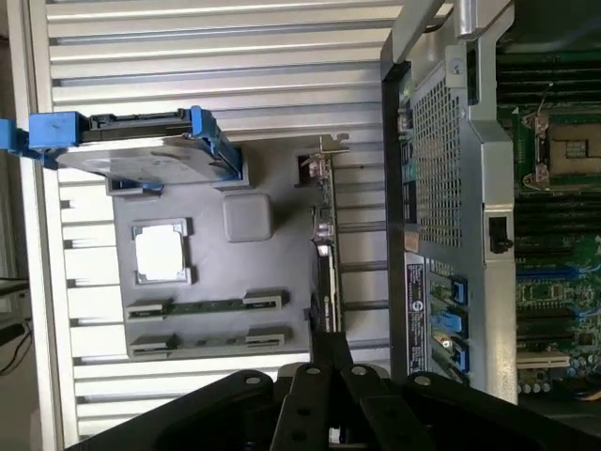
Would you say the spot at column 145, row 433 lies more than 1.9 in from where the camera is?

Yes.

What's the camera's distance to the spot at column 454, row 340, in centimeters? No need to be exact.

23 cm.

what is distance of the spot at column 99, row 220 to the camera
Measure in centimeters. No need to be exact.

37 cm.

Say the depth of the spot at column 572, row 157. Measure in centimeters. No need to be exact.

34 cm.

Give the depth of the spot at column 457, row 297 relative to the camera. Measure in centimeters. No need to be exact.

23 cm.

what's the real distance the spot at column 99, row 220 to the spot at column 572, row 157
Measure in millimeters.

462 mm.

